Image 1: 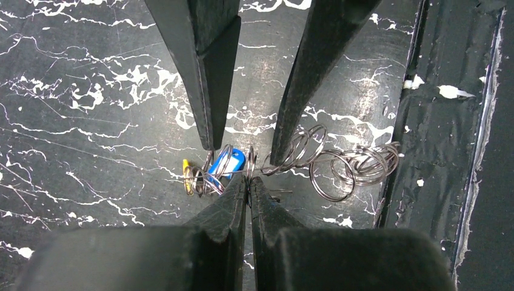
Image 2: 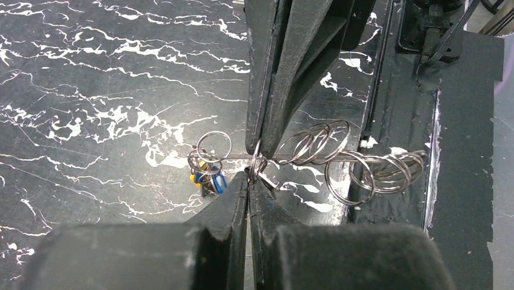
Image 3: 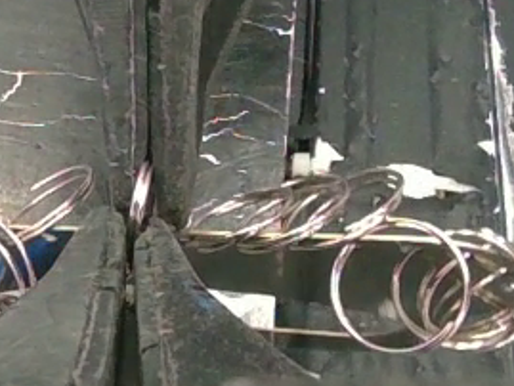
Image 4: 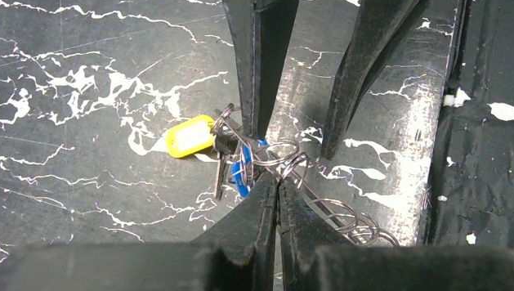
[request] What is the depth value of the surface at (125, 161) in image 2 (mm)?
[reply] 287
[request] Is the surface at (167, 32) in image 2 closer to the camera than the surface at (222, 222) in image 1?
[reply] No.
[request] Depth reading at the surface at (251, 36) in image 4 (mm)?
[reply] 115
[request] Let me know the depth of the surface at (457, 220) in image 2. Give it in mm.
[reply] 238
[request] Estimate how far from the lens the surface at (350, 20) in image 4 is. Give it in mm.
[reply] 262
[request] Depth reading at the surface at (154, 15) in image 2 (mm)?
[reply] 369
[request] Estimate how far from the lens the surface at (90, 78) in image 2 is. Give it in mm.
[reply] 336
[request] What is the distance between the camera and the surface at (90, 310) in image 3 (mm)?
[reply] 96
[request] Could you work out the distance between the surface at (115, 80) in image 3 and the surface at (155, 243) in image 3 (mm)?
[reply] 31
